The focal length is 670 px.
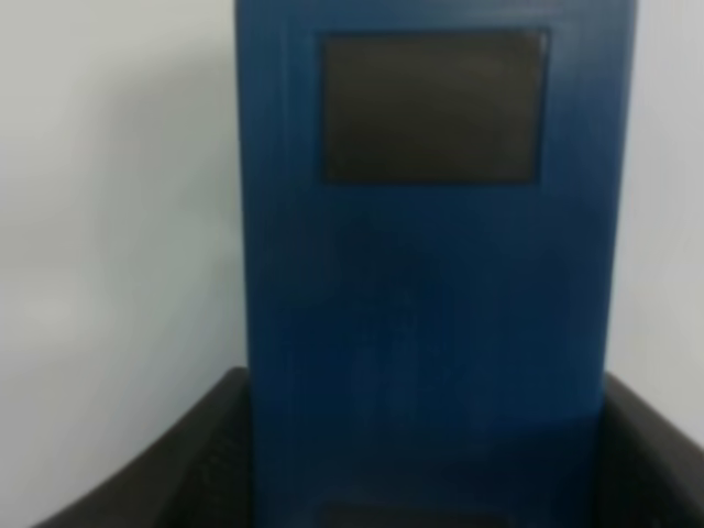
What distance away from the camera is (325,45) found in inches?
3.51

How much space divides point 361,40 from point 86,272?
9.8cm

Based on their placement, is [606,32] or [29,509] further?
[29,509]

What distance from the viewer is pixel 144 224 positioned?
15.3 cm

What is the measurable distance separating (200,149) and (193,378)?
0.054 metres

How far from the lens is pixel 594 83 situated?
0.286 ft

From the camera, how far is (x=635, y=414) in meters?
0.095

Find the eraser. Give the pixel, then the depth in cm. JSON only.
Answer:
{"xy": [429, 276], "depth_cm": 9.4}

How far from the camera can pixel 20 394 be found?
162 mm

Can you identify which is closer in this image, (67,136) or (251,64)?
(251,64)

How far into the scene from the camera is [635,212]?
0.462 feet

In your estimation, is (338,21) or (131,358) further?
(131,358)

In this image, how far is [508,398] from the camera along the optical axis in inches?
3.83

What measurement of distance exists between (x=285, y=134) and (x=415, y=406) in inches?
1.71

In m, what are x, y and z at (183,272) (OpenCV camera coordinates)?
(-0.039, 0.003, 0.155)

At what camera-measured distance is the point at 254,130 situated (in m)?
0.092

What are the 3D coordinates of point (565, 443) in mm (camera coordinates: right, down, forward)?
(31, 27, 98)

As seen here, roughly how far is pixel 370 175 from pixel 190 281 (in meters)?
0.076
